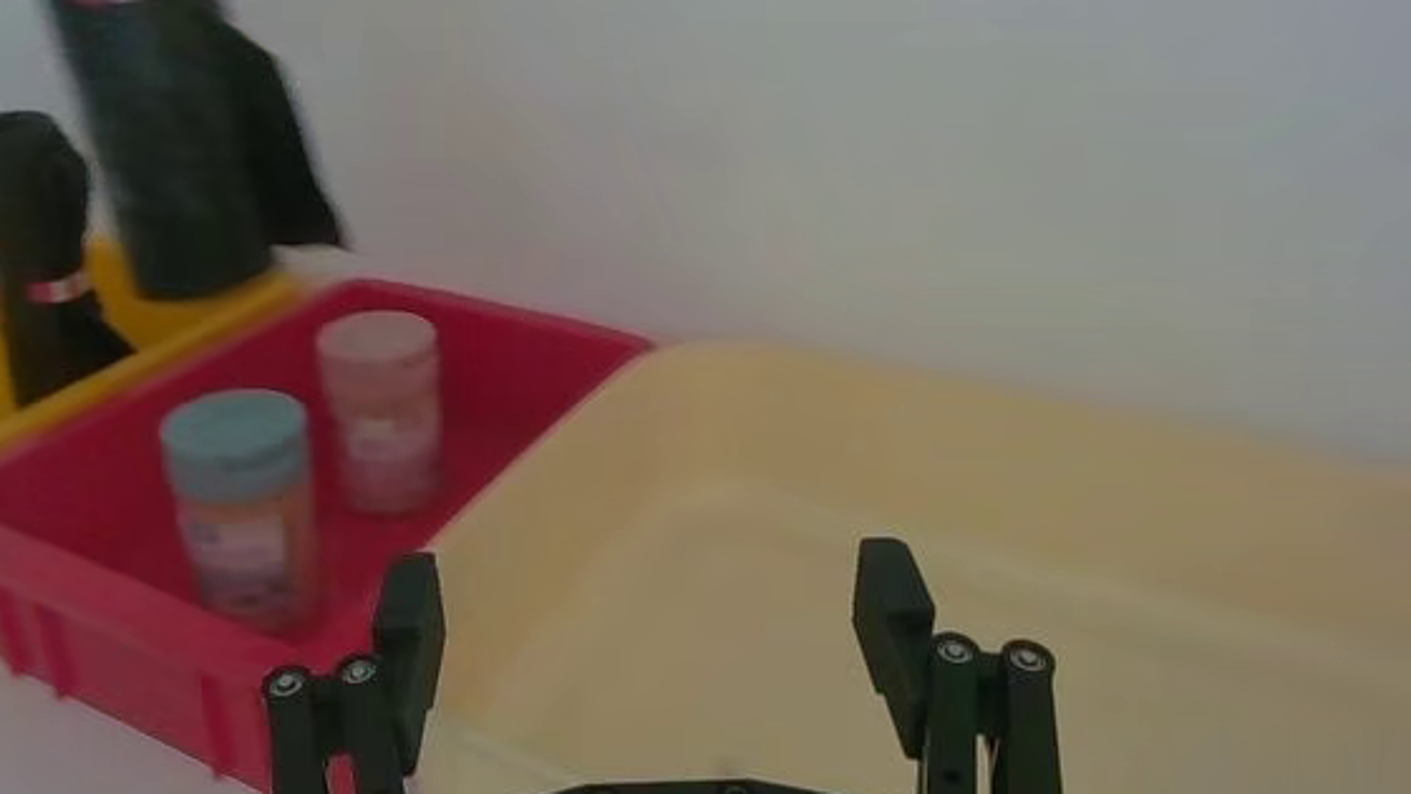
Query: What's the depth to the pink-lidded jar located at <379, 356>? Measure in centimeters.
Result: 41.0
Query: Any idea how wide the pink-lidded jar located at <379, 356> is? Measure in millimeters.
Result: 45
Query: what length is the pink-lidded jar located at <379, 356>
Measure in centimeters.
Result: 8.9
